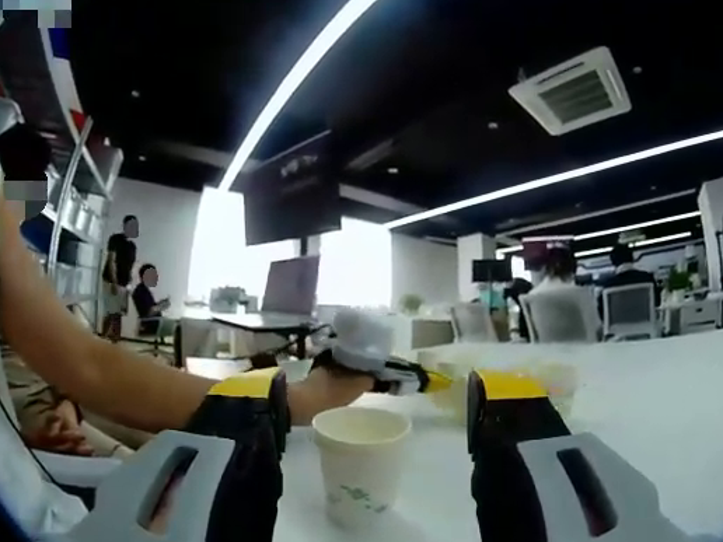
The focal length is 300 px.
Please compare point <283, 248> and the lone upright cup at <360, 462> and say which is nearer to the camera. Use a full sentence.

When point <283, 248> and the lone upright cup at <360, 462> are compared by distance to the camera, the closer is the lone upright cup at <360, 462>.

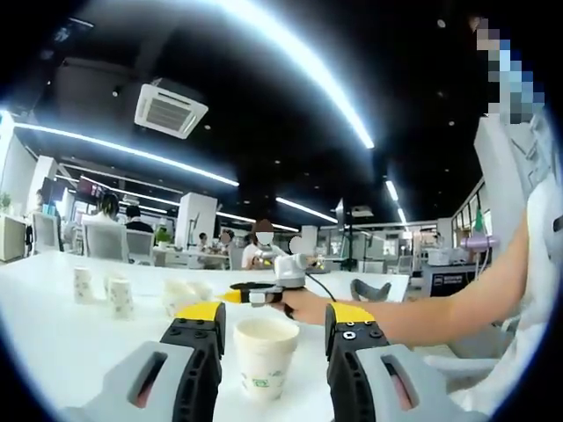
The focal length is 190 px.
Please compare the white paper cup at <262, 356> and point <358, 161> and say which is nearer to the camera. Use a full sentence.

When the white paper cup at <262, 356> and point <358, 161> are compared by distance to the camera, the closer is the white paper cup at <262, 356>.

